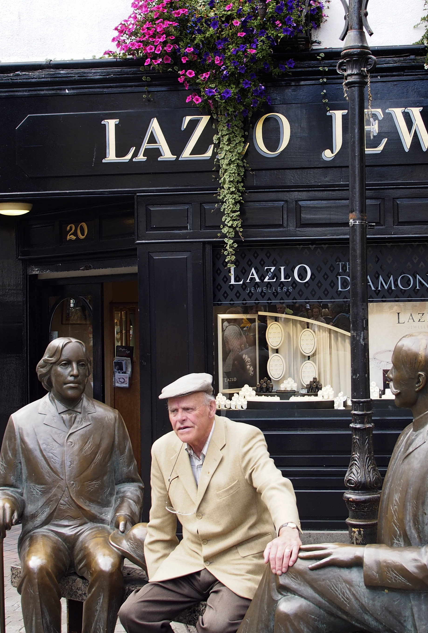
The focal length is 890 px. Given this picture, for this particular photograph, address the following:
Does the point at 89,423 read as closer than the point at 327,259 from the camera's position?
Yes

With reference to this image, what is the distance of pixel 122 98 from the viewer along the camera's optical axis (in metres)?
8.09

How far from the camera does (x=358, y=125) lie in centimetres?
463

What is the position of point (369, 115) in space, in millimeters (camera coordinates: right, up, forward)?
(1375, 1773, 7730)

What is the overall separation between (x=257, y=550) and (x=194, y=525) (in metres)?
0.30

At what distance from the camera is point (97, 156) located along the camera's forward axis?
26.7ft

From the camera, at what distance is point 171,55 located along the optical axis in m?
7.69

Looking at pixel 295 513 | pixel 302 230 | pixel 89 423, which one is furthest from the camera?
pixel 302 230

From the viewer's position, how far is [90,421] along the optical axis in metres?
4.50

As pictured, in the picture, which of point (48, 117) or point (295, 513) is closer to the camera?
point (295, 513)

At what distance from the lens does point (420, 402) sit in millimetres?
3303

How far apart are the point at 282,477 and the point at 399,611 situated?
0.88 metres

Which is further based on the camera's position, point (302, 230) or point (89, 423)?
point (302, 230)

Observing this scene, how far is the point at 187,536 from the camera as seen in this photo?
409 centimetres

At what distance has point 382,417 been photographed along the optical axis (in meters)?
7.90

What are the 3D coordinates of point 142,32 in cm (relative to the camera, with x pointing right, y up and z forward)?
(-63, 249, 775)

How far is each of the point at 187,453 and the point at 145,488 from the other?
4.64 m

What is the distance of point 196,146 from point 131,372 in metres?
2.92

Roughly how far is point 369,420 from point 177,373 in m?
3.60

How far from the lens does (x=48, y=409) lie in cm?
450

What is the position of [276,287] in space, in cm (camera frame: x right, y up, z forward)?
(57, 26, 809)

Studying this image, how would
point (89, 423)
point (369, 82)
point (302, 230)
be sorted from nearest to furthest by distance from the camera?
point (89, 423) < point (369, 82) < point (302, 230)

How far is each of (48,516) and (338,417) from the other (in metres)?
4.10
